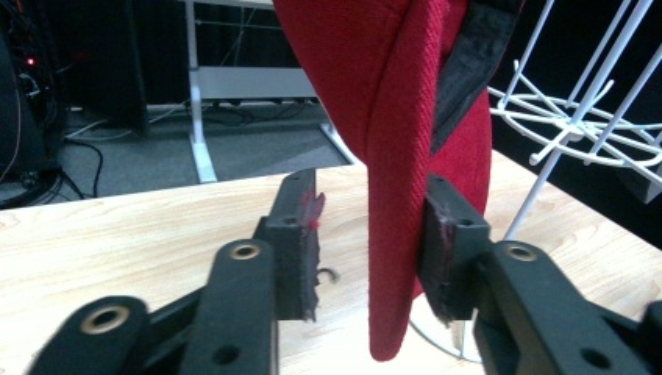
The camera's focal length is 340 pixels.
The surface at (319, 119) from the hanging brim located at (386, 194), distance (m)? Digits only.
2.15
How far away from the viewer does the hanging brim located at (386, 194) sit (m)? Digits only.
0.09
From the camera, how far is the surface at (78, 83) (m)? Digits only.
1.54
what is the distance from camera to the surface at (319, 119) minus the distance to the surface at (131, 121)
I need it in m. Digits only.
0.74
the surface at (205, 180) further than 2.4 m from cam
No
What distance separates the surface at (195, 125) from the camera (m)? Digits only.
1.60
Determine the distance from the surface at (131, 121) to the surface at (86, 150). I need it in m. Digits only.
0.28
